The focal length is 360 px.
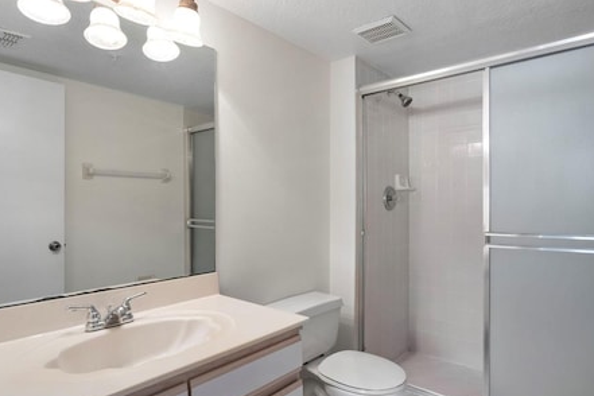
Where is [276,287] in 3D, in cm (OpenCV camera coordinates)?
(-11, 50, 201)

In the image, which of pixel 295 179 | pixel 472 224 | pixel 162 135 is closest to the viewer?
pixel 162 135

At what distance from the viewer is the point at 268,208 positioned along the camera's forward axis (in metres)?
1.99

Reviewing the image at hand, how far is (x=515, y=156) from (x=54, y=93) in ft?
6.47

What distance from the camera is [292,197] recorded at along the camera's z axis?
215 centimetres

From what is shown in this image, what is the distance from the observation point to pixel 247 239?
187cm

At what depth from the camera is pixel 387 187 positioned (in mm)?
2585

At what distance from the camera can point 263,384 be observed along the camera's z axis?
1163 millimetres

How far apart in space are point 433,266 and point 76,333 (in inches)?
92.5

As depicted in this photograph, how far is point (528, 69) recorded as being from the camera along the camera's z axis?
171 centimetres

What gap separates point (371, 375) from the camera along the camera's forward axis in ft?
5.69

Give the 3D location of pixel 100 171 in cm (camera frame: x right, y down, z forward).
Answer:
(-75, -10, 141)

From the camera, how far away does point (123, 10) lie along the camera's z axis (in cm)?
134

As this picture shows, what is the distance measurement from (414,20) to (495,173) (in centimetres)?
89

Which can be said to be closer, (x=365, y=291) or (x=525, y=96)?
(x=525, y=96)

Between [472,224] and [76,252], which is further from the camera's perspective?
[472,224]

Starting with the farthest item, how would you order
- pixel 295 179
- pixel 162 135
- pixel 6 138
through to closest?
pixel 295 179 → pixel 162 135 → pixel 6 138

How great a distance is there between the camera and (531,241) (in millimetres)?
1683

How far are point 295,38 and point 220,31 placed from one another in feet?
1.63

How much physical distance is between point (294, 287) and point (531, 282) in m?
1.22

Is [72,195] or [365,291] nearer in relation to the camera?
[72,195]

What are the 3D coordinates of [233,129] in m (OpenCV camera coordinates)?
(-0.31, -0.34, 1.82)

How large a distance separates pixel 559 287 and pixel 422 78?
1257 mm
